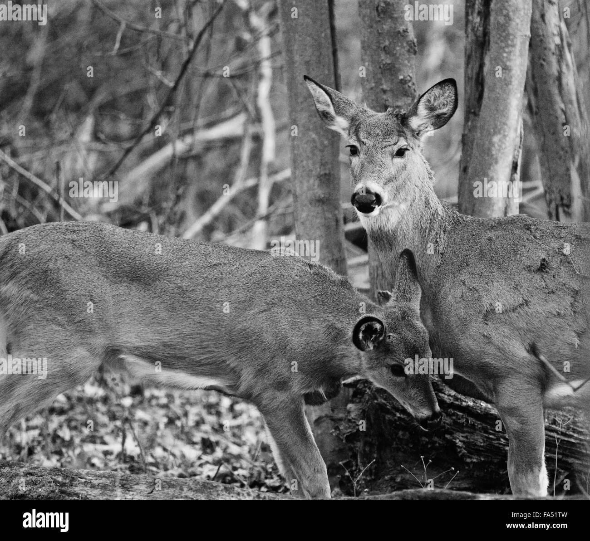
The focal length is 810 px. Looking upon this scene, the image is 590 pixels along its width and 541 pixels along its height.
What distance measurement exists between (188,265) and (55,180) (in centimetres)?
839

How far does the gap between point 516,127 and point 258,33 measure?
8.86 metres

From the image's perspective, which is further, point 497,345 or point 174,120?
point 174,120

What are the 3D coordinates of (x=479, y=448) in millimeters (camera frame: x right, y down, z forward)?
(1928, 1859, 8453)

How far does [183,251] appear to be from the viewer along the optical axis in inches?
334

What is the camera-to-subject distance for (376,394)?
347 inches

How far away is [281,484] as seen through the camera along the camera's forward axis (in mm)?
9523

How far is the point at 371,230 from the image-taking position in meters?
8.58

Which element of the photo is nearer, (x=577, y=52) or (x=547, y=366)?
(x=547, y=366)

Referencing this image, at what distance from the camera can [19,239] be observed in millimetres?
8039

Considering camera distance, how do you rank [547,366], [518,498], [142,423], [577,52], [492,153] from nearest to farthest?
[518,498] → [547,366] → [492,153] → [142,423] → [577,52]

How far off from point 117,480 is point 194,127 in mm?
9426

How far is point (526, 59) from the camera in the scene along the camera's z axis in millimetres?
9172

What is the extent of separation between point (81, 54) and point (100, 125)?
204 centimetres

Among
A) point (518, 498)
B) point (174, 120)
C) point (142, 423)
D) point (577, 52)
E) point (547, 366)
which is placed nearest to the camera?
point (518, 498)

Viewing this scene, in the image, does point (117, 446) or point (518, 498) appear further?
point (117, 446)

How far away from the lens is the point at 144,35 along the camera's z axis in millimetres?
20078

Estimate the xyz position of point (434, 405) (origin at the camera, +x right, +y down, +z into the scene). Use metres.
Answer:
(1.33, 1.29, 7.76)

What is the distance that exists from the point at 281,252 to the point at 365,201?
52.5 inches

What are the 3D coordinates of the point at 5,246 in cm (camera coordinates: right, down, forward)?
(-286, -23, 801)

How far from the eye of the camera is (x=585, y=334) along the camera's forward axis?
765 centimetres

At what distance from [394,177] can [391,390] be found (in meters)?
2.16

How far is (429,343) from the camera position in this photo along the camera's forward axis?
26.3 ft
